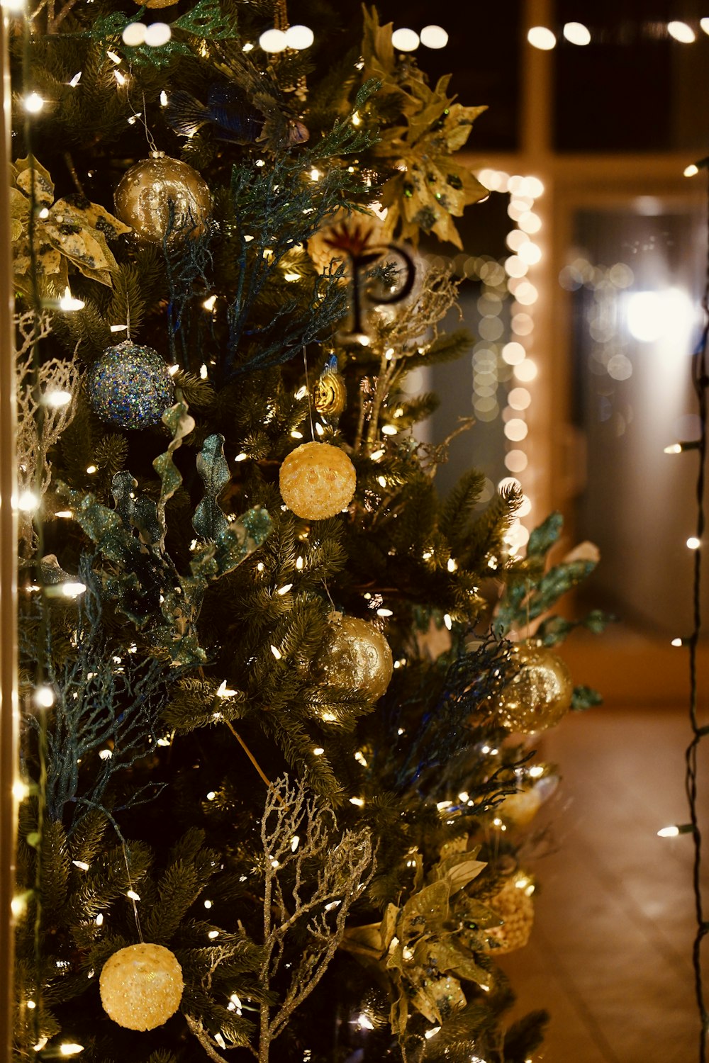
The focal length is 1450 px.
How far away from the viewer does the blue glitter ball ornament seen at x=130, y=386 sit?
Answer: roughly 139 cm
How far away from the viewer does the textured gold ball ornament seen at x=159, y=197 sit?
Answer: roughly 142 cm
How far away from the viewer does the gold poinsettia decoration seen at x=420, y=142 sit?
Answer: roughly 163 cm
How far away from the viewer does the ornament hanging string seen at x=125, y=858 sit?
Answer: roughly 140 cm
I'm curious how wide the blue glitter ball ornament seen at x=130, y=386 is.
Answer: roughly 9 cm
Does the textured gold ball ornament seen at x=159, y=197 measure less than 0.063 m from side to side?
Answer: no
